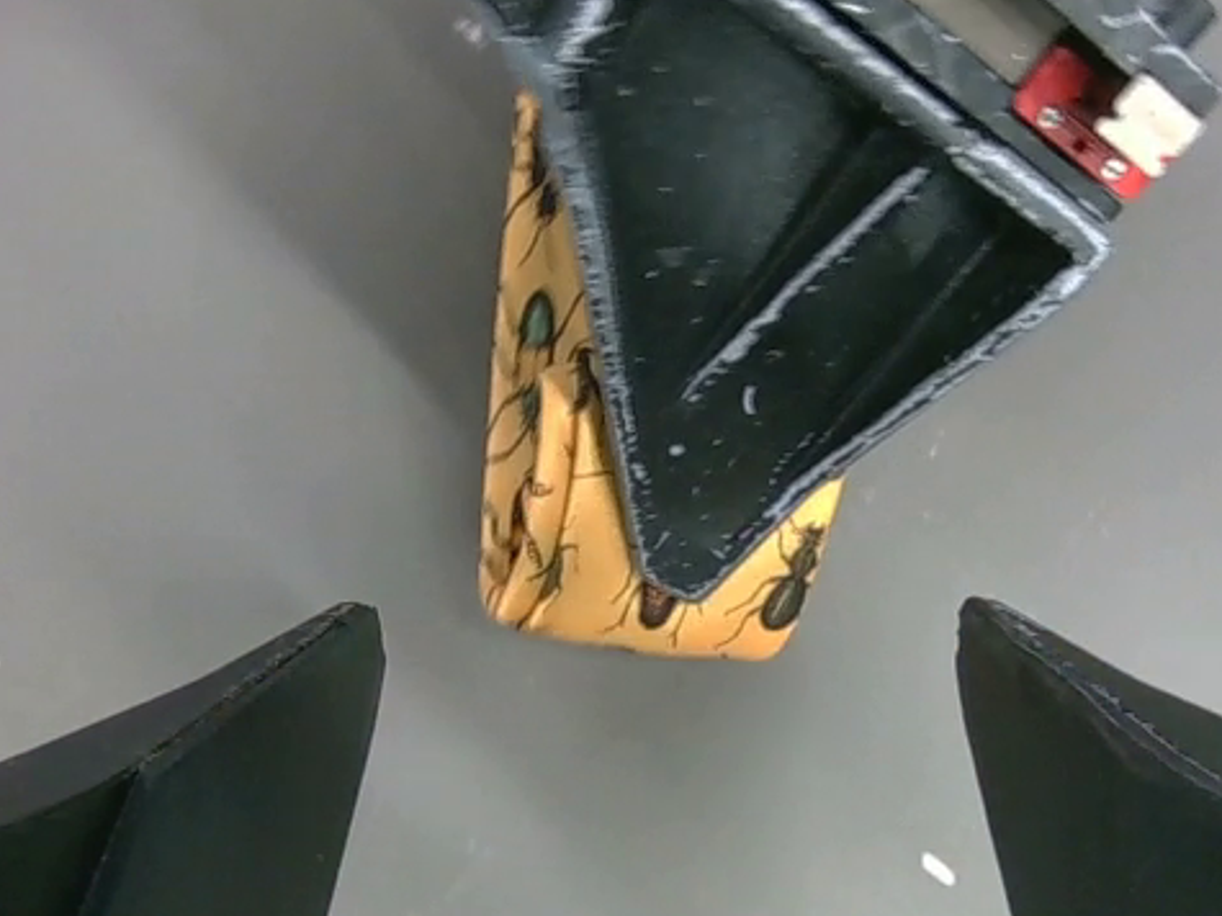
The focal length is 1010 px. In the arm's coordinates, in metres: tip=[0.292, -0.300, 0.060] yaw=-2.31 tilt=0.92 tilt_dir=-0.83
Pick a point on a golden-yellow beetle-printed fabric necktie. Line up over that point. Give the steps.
Golden-yellow beetle-printed fabric necktie: at (556, 567)
Where the gripper would land: (649, 615)
Offset right in the image ≈ -0.016 m
Offset up in the image ≈ 0.009 m
Image right, in the arm's axes = (cos(yaw), sin(yaw)) = (cos(-2.31), sin(-2.31)) = (-0.674, -0.739)
Image up, in the arm's axes = (-sin(yaw), cos(yaw)) = (0.739, -0.674)
Move = offset right × image right + offset up × image up = -0.016 × (-0.674, -0.739) + 0.009 × (0.739, -0.674) = (0.017, 0.006) m
Goal = tip + move = (0.292, -0.300) + (0.017, 0.006) = (0.309, -0.294) m
Length of the move = √(0.017² + 0.006²) = 0.018 m
Lined up before moving (within 0.02 m)? 0.018 < 0.02, so yes
